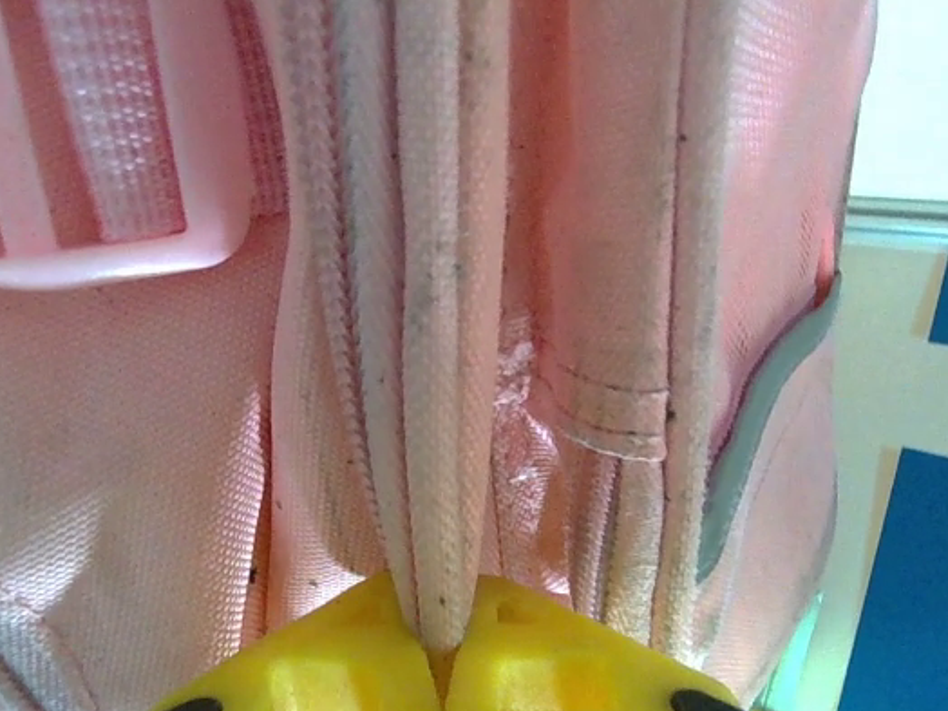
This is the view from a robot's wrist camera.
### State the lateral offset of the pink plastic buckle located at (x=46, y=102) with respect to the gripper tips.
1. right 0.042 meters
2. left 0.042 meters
2

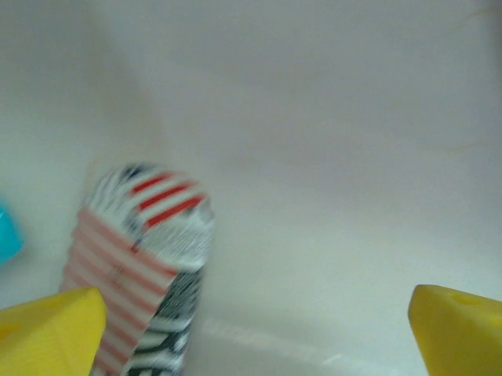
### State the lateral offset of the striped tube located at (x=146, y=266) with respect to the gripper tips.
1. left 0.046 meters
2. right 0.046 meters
1

